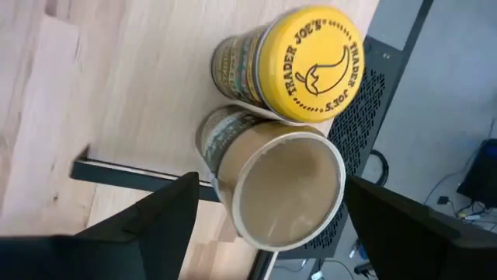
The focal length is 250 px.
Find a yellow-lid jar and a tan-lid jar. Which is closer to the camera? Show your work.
Yellow-lid jar: at (311, 57), depth ~ 9.7 cm
Tan-lid jar: at (279, 187), depth ~ 11.8 cm
Compare the depths: 9.7 < 11.8
Closer to the camera: yellow-lid jar
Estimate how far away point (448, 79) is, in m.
1.558
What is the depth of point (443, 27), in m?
1.437
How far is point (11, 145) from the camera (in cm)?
28.2
